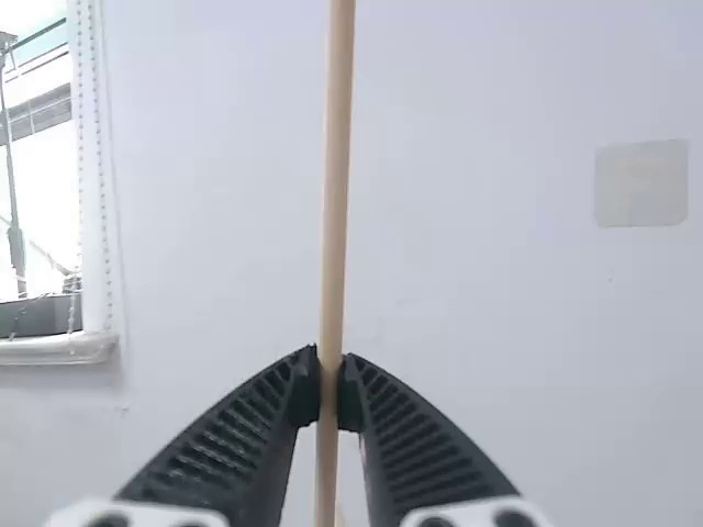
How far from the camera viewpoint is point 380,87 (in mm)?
456

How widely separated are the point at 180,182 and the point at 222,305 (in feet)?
0.489

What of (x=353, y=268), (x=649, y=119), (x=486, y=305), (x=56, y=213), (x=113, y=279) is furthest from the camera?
(x=56, y=213)

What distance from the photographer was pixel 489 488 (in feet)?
0.266

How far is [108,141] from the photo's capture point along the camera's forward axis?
0.611 meters

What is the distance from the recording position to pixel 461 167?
1.404 feet

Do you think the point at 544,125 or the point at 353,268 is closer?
the point at 544,125

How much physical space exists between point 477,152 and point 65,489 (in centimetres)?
69.5

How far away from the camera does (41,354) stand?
67.3 cm

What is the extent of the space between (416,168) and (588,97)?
0.145m

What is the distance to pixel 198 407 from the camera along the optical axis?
0.567 m

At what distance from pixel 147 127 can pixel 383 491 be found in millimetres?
596

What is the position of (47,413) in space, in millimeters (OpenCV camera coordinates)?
(-432, 204, 682)

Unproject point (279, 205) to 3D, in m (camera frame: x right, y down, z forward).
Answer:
(-0.085, -0.061, 0.510)

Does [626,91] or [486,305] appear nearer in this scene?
[626,91]

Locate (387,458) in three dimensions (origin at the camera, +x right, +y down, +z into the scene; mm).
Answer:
(4, 35, 89)

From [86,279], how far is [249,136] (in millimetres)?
296

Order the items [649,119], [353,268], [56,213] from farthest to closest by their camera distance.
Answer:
[56,213] > [353,268] > [649,119]

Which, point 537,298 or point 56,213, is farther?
point 56,213

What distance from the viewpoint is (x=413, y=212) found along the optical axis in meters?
0.449

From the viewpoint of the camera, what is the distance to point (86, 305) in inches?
24.86

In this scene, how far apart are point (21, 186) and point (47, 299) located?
0.578 feet

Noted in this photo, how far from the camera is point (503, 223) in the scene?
41.6 centimetres
